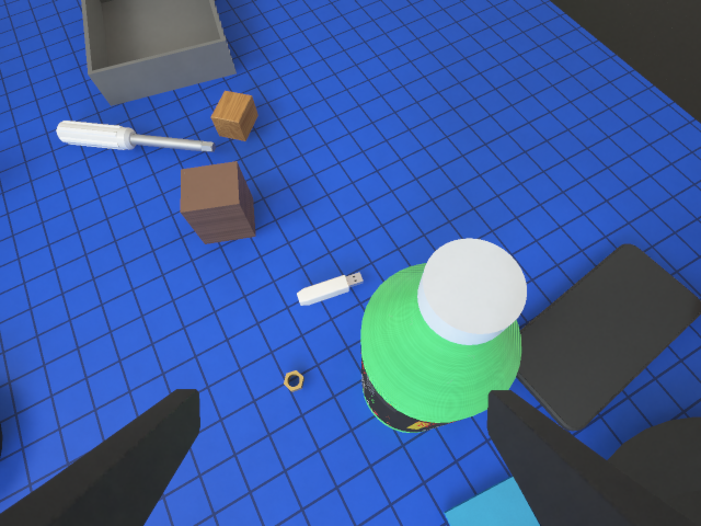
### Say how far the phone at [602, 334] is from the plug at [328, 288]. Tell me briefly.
roughly 20.3 cm

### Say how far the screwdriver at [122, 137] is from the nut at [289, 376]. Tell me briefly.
roughly 26.8 cm

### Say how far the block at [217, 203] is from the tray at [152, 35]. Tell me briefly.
roughly 28.4 cm

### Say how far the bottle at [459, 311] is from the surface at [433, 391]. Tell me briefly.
roughly 4.7 cm

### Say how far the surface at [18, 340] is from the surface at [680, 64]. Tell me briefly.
roughly 177.3 cm

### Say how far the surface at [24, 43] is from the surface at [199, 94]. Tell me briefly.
roughly 22.8 cm

